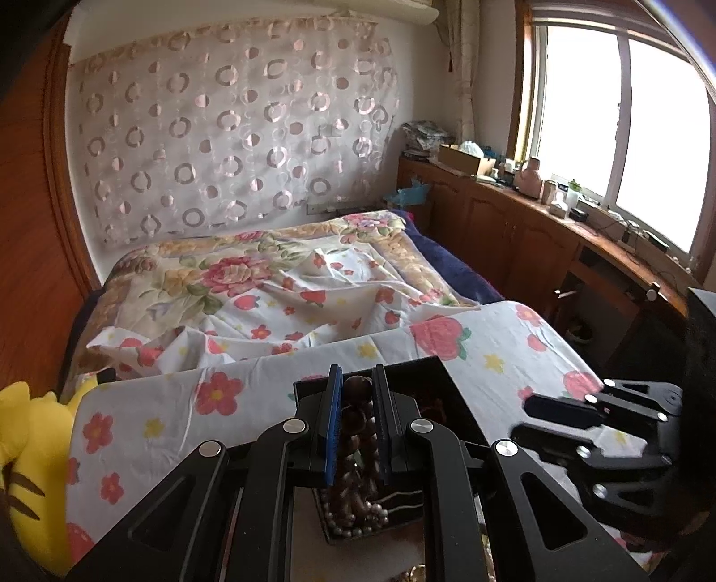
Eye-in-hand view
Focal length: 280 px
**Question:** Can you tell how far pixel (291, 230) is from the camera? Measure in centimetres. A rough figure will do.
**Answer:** 119 centimeters or so.

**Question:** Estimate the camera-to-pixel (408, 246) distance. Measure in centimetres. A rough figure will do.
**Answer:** I'd estimate 111 centimeters.

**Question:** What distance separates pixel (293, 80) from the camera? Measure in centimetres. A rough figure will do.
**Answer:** Close to 131 centimeters.

